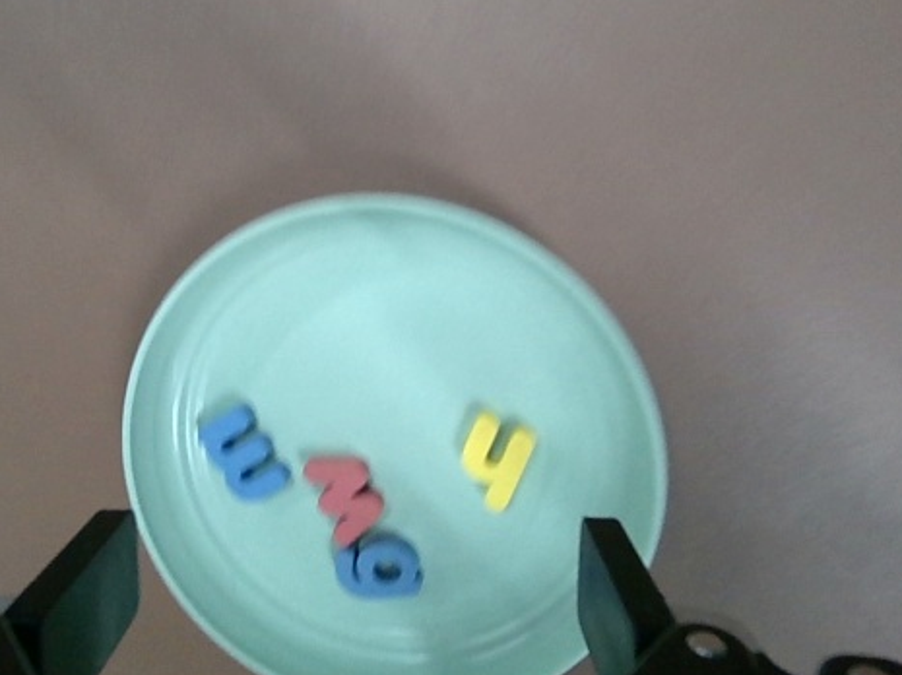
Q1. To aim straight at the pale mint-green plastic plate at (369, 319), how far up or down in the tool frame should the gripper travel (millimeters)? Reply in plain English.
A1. The vertical component of the pale mint-green plastic plate at (369, 319)'s offset from the gripper axis, in the wrist image, is 33 millimeters up.

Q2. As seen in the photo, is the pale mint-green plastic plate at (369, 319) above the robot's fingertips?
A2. Yes.

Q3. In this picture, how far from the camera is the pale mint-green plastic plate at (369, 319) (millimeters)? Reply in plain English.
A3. In this image, the depth of the pale mint-green plastic plate at (369, 319) is roughly 286 millimeters.

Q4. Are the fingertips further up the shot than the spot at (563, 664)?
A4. Yes.

